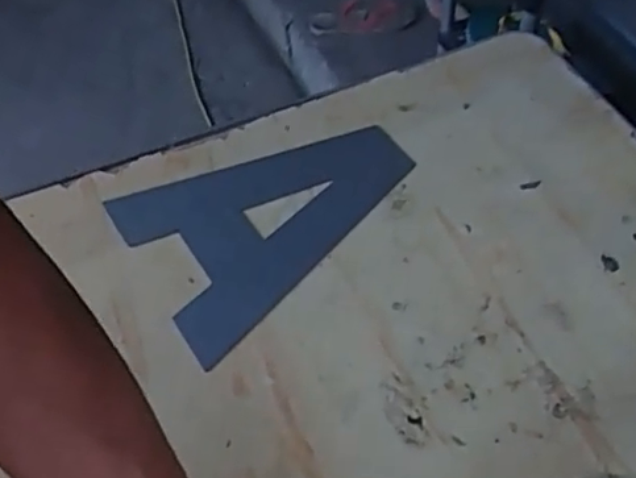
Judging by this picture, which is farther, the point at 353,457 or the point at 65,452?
the point at 353,457

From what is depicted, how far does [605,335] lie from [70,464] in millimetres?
381

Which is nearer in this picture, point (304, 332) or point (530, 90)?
point (304, 332)

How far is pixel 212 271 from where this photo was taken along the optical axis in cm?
63.0

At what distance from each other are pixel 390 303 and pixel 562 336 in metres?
0.134

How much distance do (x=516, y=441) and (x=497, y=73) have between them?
1.263 feet

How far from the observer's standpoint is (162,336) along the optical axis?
1.956ft

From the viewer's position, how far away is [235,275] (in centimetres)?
62.6

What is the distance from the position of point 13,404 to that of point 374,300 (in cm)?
31.7

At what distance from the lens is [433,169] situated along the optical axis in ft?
2.196

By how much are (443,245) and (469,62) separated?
0.231 metres

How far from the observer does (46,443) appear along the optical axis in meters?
0.331

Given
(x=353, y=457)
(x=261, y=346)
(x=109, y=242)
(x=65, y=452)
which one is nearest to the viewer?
(x=65, y=452)

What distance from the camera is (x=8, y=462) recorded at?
13.36 inches

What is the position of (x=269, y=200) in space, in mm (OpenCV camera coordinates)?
(-43, -34, 666)

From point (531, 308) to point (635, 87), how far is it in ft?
1.111

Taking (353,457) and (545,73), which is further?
(545,73)

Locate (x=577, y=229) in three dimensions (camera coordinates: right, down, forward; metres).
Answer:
(0.214, -0.007, 0.597)

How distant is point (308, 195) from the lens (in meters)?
0.670

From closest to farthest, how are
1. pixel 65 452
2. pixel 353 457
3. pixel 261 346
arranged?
pixel 65 452 → pixel 353 457 → pixel 261 346

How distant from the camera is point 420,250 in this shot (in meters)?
0.612

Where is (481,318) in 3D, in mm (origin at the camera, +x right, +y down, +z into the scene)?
(125, 61, 564)

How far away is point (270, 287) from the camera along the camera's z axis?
0.614 metres
